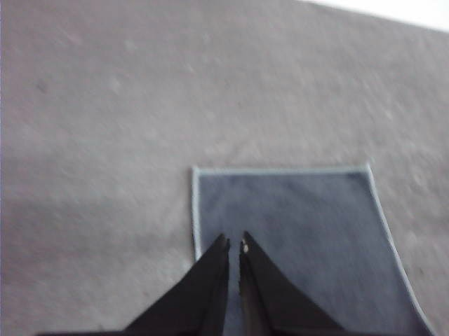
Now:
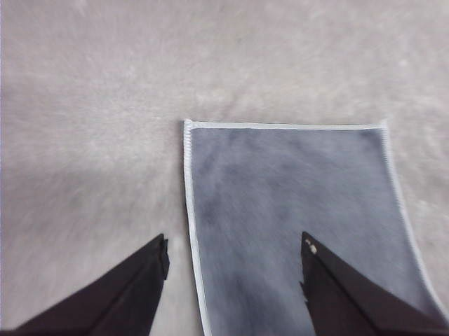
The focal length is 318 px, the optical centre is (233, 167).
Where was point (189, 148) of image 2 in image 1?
[197, 190]
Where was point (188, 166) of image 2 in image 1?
[196, 205]
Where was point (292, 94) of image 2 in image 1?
[284, 145]
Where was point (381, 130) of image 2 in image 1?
[366, 171]
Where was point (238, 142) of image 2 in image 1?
[238, 184]
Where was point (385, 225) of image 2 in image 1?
[375, 255]
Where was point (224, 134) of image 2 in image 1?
[226, 178]
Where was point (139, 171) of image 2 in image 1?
[157, 209]
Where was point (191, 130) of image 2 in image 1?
[198, 176]
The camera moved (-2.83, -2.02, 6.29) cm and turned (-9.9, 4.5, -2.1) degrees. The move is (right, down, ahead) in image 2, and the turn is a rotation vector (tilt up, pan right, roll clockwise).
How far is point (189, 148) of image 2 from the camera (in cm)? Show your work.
Match in image 1: (197, 190)
Lens distortion: small
Corrected for the turn = (197, 190) rotated by (9.9, -4.5, 2.1) degrees = (171, 133)
Parallax in x = 171 - 189 = -18 px
Pixels from centre = 171 - 233 = -62 px
Depth = (focal length · move right - pixels from centre · move ahead) / parallax = (318 · (-2.83) - (-62) · 6.29) / (-18) = (-899.94 - (-389.98)) / (-18) = -509.96 / (-18) = 28.3 cm
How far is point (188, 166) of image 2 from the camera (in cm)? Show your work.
Match in image 1: (196, 205)
Lens distortion: small
Corrected for the turn = (196, 205) rotated by (9.9, -4.5, 2.1) degrees = (170, 148)
Parallax in x = 170 - 188 = -18 px
Pixels from centre = 170 - 233 = -63 px
Depth = (focal length · move right - pixels from centre · move ahead) / parallax = (318 · (-2.83) - (-63) · 6.29) / (-18) = (-899.94 - (-396.27)) / (-18) = -503.67 / (-18) = 28.0 cm
